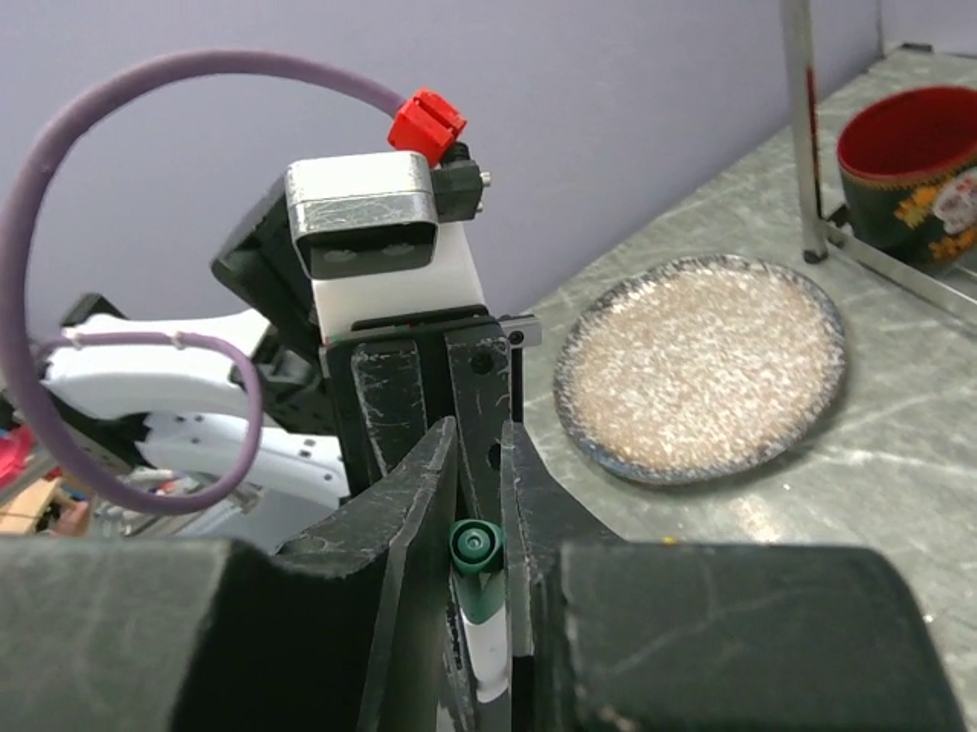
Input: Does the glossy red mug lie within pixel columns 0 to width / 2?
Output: no
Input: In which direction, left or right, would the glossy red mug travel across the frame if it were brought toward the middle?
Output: left
